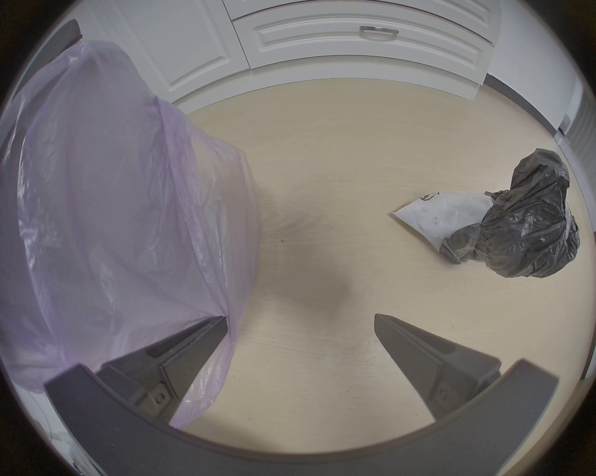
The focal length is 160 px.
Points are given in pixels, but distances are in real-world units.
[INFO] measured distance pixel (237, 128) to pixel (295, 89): 23.4 cm.
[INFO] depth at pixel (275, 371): 16.1 cm.
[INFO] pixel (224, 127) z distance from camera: 37.2 cm.
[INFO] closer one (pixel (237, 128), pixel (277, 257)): Pixel (277, 257).
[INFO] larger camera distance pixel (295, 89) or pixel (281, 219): Pixel (295, 89).
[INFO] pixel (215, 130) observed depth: 38.1 cm.
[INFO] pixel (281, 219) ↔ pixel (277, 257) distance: 5.7 cm.
